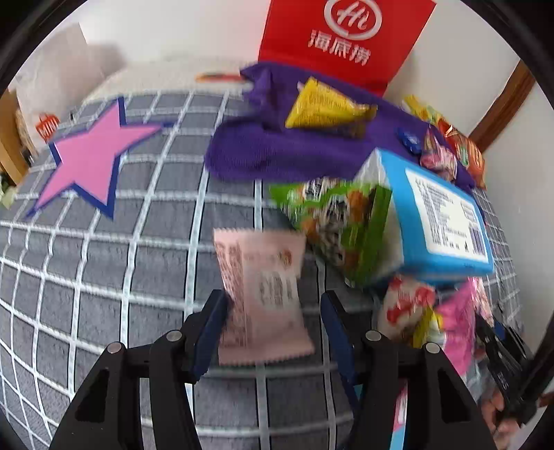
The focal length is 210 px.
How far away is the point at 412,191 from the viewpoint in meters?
0.12

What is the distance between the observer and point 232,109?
20.0cm

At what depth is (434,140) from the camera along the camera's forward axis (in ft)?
0.66

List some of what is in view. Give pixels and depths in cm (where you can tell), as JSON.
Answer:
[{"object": "pink star mat", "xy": [88, 157]}, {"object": "pale pink snack packet", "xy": [263, 297], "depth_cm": 11.1}, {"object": "green packet", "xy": [343, 221], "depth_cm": 11.3}]

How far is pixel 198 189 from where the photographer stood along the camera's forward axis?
149mm

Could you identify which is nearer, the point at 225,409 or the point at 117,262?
the point at 225,409

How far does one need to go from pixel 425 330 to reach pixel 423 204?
8.0cm

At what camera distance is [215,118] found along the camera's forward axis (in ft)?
0.62

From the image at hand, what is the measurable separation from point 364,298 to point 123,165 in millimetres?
224

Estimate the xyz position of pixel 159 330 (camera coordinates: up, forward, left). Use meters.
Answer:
(-0.052, 0.103, 0.066)

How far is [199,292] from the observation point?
0.12 metres

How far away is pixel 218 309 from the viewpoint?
9.6 cm

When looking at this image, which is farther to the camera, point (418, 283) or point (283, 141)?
point (283, 141)

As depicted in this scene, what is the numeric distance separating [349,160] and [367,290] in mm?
133

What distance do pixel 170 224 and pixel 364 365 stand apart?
0.14 meters

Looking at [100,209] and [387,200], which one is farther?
[100,209]

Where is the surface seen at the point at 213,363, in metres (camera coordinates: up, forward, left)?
(-0.070, 0.103, 0.034)

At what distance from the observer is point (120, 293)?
0.10m
